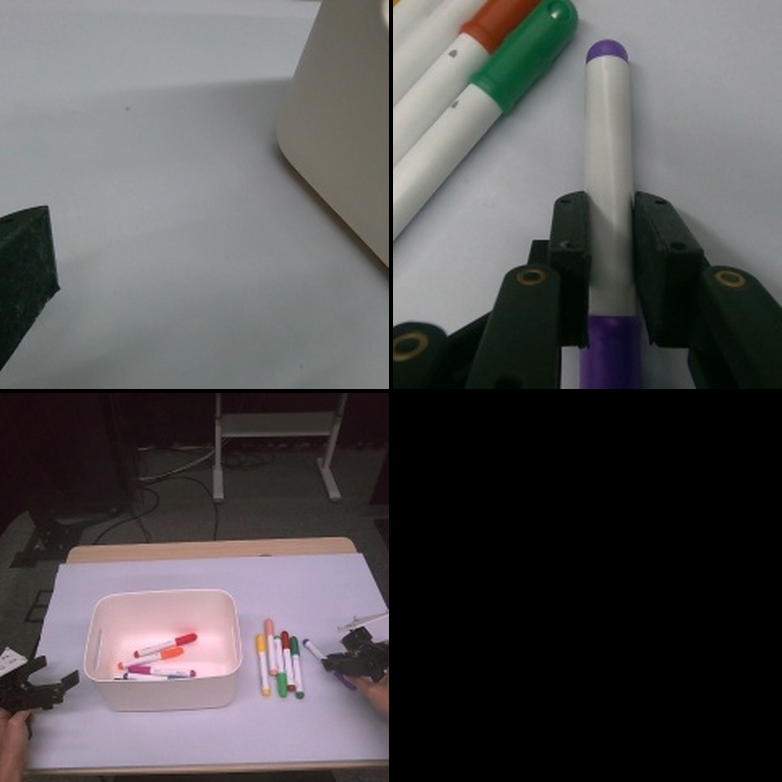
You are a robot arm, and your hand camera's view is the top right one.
### Give me the range from the camera to the white-bodied purple marker seen at 609,146. (in cm) Round it.
Estimated at 10cm.

### Give me the range from the camera to the surface at 780,249. (in cm) Round it.
Estimated at 11cm.

### Give me the range from the camera to the surface at 520,54. (in cm) Round it.
Estimated at 12cm.

### Give me the range from the camera to the surface at 719,73. (in cm) Round it.
Estimated at 13cm.

